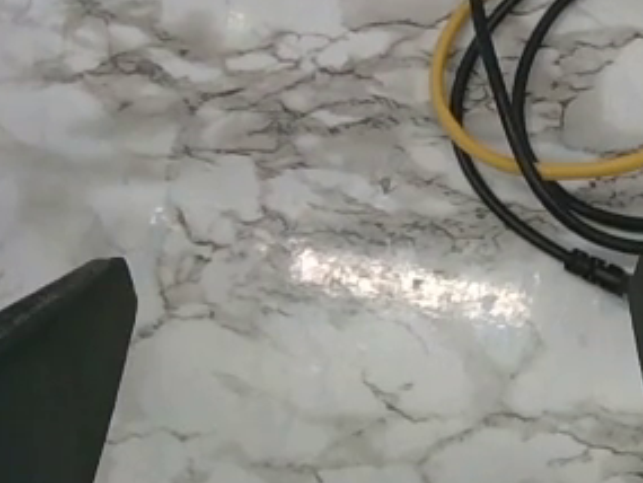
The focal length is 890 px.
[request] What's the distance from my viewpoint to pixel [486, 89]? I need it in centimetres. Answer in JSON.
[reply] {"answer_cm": 35.2}
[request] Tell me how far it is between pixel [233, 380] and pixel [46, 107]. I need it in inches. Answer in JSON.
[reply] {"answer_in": 6.4}
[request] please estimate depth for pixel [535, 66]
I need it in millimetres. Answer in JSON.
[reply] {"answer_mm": 347}
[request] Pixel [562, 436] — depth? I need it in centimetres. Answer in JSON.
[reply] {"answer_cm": 31.7}
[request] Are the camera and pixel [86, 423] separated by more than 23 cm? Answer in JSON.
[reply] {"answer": false}
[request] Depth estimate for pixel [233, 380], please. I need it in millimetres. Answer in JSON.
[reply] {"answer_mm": 366}
